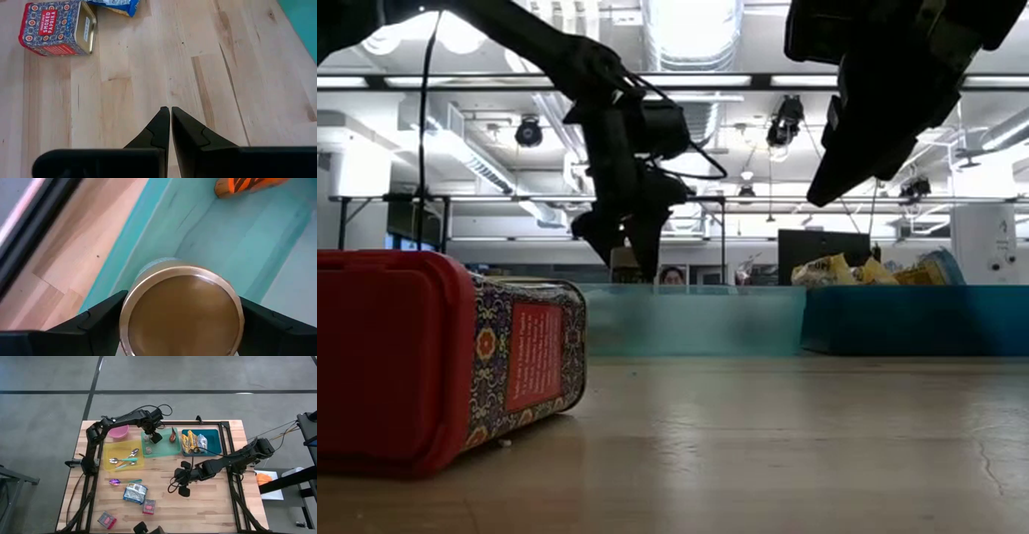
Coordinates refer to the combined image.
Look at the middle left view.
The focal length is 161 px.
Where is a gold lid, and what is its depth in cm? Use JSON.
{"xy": [181, 309], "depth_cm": 7.7}
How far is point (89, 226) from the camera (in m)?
0.180
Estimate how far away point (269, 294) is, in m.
0.198
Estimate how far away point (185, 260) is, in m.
0.189
